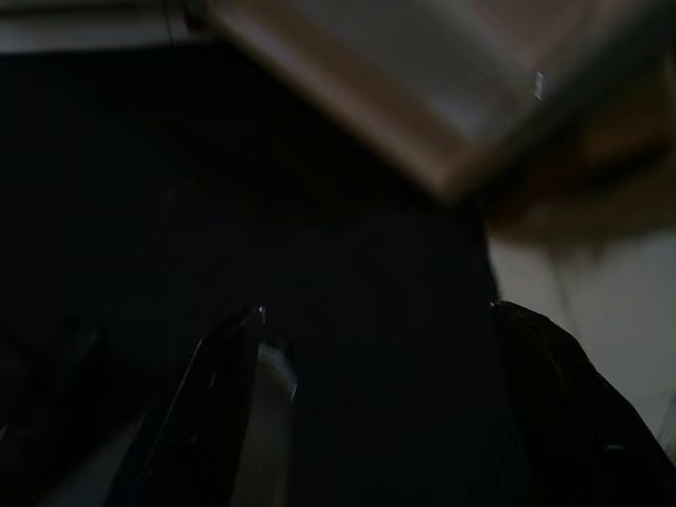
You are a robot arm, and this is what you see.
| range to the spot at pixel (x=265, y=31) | 54 centimeters |
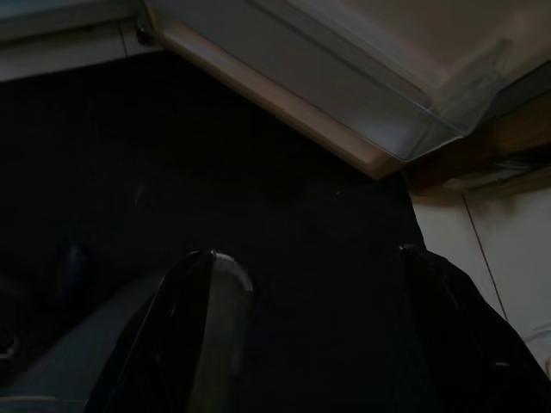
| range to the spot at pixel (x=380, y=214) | 63 centimeters |
